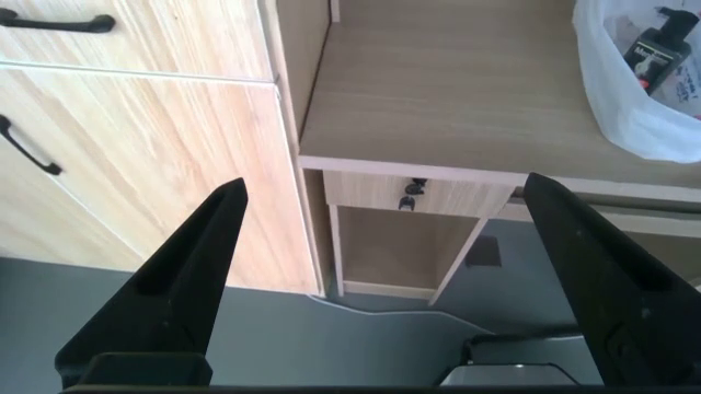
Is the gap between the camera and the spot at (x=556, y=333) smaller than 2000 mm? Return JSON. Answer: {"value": true}
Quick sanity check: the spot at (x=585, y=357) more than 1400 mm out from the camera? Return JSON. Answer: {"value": false}
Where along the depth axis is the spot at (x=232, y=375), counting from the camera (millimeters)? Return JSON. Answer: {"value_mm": 995}
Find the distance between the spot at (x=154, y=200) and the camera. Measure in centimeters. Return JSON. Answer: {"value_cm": 65.6}
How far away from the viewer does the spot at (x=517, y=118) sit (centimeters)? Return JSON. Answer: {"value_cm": 53.3}
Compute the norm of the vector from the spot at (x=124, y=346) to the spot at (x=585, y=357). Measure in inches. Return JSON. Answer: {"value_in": 49.1}
